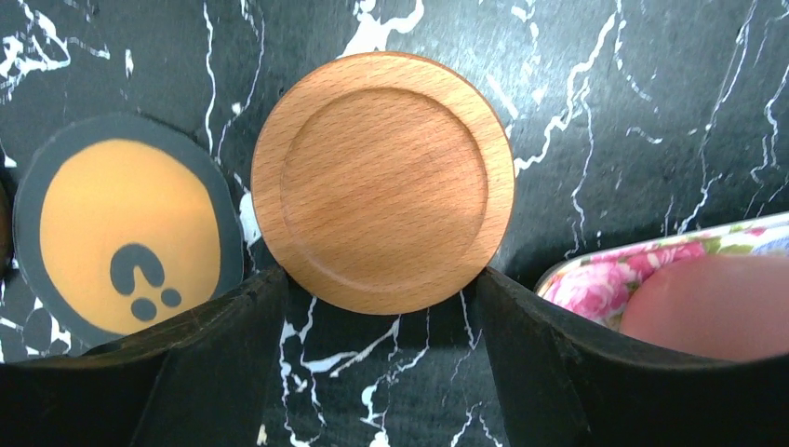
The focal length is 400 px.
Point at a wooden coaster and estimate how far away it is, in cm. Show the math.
Location: (383, 182)
Edges: (292, 86), (474, 277)
Span in pixels = √((474 − 292)² + (277 − 86)²) = 264 px
Actual span ≈ 8.3 cm
Distance from the camera = focal length × actual span / span in pixels = 400 × 8.3 / 264 = 12.6 cm
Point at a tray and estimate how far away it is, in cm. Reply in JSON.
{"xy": [595, 277], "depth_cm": 15.0}
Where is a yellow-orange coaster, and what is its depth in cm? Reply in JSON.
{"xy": [127, 240], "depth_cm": 14.6}
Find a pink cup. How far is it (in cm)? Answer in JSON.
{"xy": [707, 307], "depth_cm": 12.0}
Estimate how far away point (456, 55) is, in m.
0.131
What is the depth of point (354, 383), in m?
0.164
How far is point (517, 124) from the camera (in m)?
0.137
